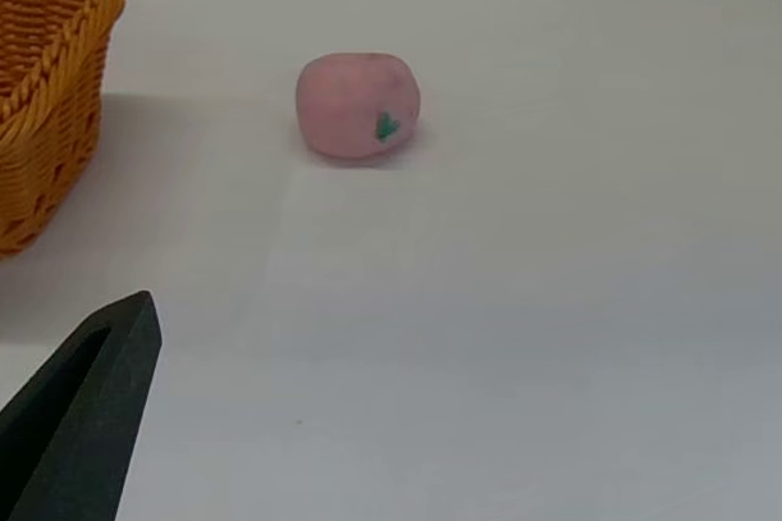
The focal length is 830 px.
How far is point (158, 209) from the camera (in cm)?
40.0
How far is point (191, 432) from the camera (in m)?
0.308
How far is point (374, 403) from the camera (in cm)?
31.8
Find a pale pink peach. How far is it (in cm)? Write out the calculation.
Position in the image: (357, 86)
Opposite edges: (297, 106), (419, 106)
Size in the image = 419 - 297 = 122 px
Physical size ~ 6.1 cm
Depth = focal length * physical size / size in the image = 830 * 6.1 / 122 = 41.5 cm
